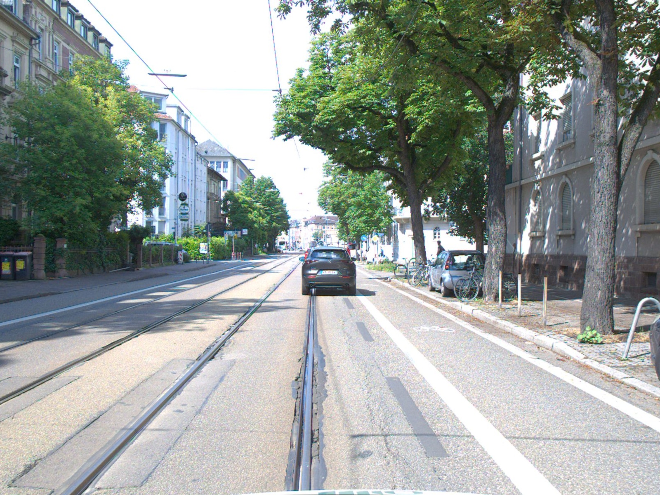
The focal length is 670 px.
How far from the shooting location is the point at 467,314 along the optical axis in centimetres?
1661

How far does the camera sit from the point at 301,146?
104 ft

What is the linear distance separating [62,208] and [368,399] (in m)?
25.8

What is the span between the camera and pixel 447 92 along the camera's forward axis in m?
20.7

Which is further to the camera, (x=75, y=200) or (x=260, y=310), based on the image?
(x=75, y=200)

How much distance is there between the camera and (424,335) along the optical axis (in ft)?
39.7

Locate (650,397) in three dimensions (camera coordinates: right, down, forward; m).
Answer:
(3.59, 1.60, 7.45)

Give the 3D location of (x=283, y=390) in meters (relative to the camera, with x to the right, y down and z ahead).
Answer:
(-0.50, 1.48, 7.27)

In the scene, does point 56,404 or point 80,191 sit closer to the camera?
point 56,404

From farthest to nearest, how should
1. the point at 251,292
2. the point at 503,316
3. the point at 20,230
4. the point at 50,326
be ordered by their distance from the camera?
the point at 20,230 → the point at 251,292 → the point at 503,316 → the point at 50,326

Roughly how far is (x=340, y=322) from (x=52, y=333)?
5.60 metres

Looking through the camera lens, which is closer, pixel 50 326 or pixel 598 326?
pixel 598 326

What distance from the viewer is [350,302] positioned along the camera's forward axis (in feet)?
62.3

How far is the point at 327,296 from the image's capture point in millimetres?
21472

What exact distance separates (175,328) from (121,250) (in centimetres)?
2773

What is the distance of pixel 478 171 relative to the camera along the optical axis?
40433 millimetres

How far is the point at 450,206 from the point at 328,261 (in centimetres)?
2578

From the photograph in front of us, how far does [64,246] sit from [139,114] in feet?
30.9

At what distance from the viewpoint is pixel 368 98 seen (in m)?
25.4

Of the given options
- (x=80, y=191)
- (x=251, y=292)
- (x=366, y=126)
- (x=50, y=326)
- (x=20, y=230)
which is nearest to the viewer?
(x=50, y=326)

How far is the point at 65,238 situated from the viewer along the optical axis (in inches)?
1191

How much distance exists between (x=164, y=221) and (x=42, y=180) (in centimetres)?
4506

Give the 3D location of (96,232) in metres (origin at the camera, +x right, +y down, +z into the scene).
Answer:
(-12.41, -0.74, 35.47)
